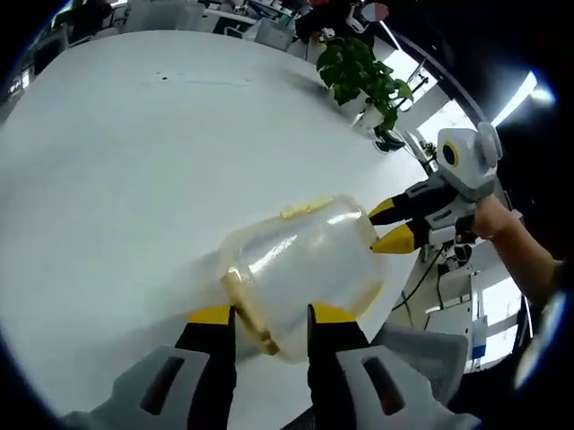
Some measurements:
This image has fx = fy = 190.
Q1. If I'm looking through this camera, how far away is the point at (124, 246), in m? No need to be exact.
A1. Depth: 0.13 m.

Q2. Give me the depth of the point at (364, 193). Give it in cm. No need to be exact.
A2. About 40 cm from the camera.

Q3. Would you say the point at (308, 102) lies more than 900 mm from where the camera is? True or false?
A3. False.

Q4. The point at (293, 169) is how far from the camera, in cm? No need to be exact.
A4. I'd estimate 30 cm.

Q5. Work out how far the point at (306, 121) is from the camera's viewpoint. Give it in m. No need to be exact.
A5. Approximately 0.42 m.

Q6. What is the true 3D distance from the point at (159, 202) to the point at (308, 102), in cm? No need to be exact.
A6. They're about 50 cm apart.

